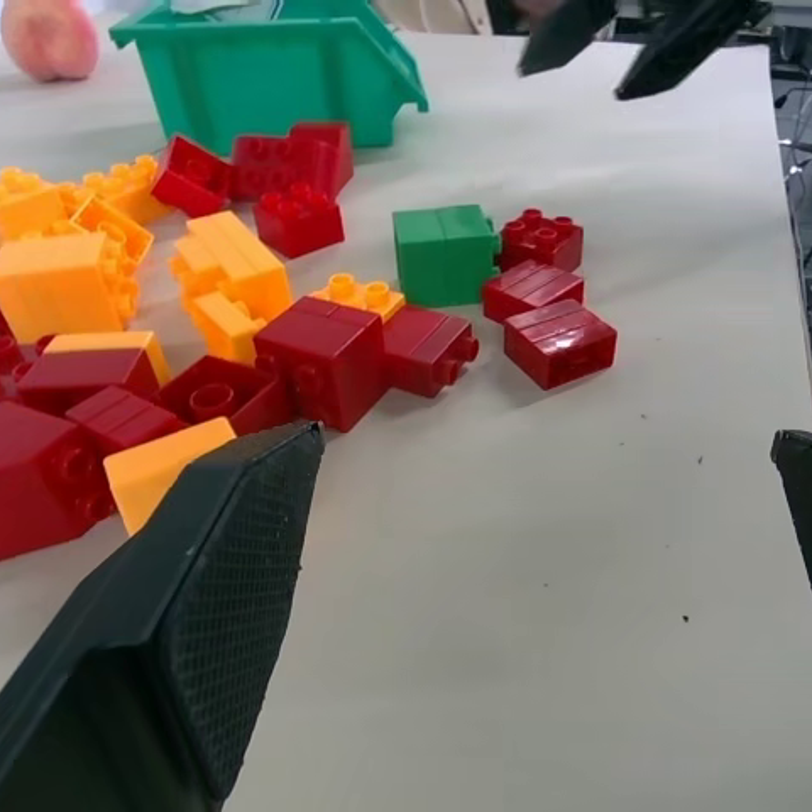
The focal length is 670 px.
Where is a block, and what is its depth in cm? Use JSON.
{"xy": [447, 254], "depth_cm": 26.9}
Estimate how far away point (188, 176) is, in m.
0.33
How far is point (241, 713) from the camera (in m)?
0.07
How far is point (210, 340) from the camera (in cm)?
23.3
